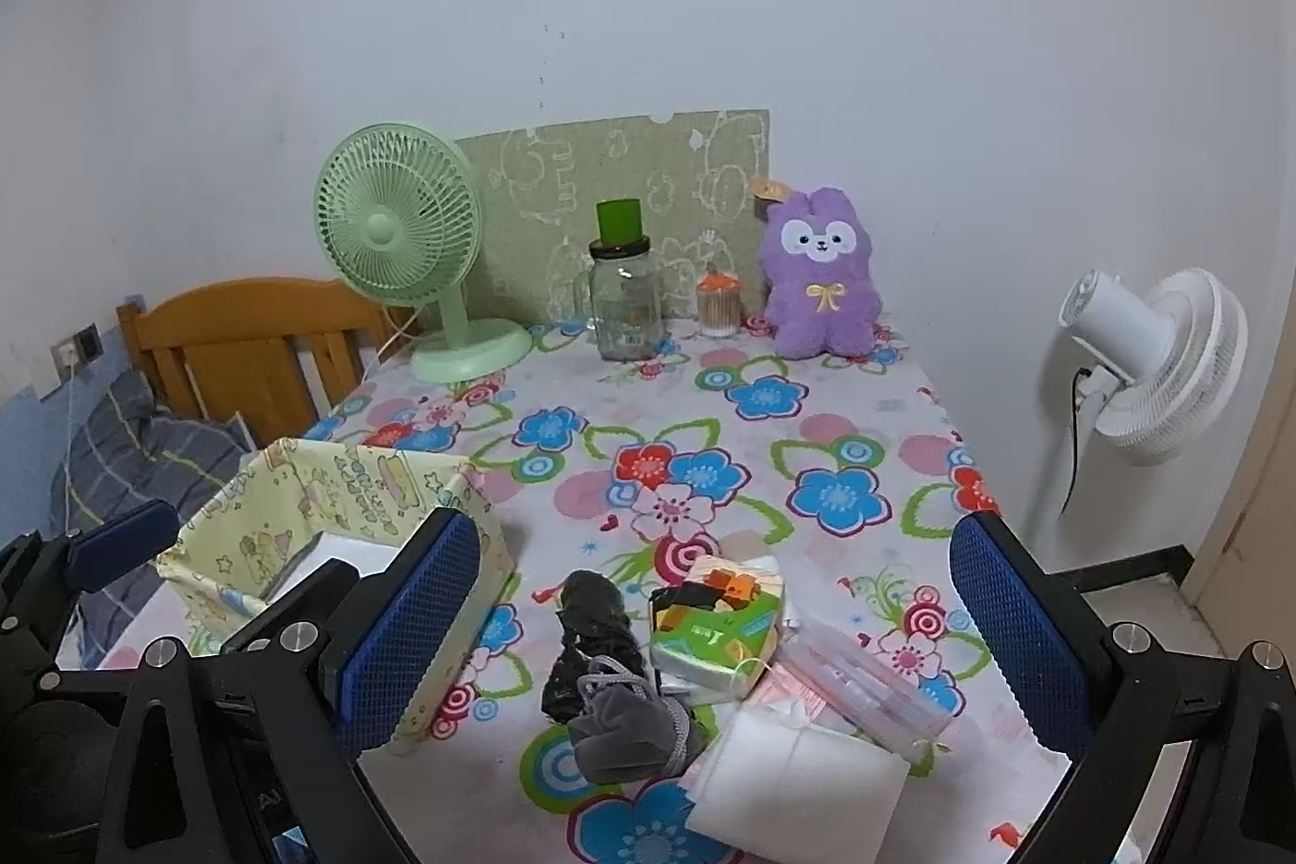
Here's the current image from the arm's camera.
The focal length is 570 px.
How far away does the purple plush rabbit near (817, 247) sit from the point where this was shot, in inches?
26.1 in
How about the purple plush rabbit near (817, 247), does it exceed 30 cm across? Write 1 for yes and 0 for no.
0
